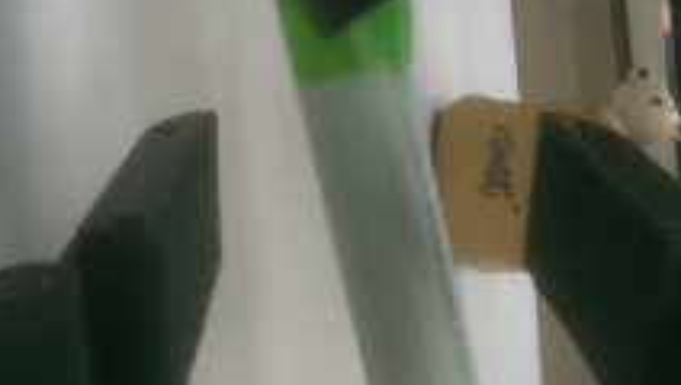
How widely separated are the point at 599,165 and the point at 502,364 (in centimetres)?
35.3

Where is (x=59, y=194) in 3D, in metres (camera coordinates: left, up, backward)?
(0.053, 0.000, -0.130)

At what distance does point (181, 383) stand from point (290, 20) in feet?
0.152

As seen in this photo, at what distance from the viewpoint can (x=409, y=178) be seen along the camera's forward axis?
0.293ft

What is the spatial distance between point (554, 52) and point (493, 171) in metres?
1.393

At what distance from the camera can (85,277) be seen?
0.068 metres

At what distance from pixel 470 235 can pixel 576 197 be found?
221mm

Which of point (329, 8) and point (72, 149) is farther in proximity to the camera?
point (72, 149)

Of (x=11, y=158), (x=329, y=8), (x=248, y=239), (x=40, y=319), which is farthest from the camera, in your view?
(x=248, y=239)

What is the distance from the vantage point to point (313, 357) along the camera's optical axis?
0.216 meters

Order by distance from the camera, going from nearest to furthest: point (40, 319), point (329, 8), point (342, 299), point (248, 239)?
point (40, 319)
point (329, 8)
point (248, 239)
point (342, 299)

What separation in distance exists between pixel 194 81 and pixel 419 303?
101mm

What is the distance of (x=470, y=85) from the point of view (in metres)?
0.398

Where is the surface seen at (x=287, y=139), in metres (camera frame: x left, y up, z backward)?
(0.016, 0.016, -0.208)

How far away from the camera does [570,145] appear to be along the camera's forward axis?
93mm

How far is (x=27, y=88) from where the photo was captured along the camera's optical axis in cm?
12.4

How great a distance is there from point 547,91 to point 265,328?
1537 mm

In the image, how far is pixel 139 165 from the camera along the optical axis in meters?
0.083

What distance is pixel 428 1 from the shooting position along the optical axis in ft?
1.115

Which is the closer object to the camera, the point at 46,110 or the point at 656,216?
the point at 656,216

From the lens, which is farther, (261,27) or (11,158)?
(261,27)

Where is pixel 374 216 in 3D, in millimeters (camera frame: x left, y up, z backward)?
(-4, -3, -95)

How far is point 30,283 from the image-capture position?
6.4cm
